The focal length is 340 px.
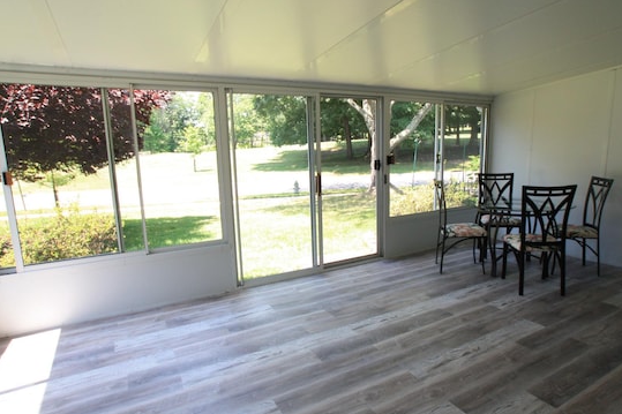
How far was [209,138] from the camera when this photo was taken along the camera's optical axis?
3.28m

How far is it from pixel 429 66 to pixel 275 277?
262 centimetres

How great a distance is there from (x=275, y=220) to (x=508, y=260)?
2.90 metres

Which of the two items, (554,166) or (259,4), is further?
(554,166)

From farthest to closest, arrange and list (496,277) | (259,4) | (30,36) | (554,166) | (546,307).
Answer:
(554,166), (496,277), (546,307), (30,36), (259,4)

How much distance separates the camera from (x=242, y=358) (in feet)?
7.68

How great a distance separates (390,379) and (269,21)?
2231 mm

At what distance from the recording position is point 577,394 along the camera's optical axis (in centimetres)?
178

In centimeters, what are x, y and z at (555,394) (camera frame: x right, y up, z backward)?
(136, -104, -180)

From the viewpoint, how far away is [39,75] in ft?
8.83

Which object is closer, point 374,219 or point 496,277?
point 496,277

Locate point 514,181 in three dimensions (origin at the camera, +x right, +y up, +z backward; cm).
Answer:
(289, 36, -464)

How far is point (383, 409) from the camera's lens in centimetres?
179

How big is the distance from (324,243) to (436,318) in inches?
66.5

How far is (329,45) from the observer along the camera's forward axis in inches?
94.5

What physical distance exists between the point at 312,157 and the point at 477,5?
213cm

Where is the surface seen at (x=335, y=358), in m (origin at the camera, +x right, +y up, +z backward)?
(0.17, -1.02, -2.27)

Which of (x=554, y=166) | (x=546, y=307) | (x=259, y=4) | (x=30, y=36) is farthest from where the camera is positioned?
(x=554, y=166)

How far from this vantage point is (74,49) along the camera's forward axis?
2298 millimetres

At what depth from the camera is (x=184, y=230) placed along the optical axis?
3344 mm

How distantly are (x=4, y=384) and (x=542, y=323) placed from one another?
3.75m

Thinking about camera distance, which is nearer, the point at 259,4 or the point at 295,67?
the point at 259,4

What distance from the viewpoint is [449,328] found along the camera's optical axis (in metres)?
2.55
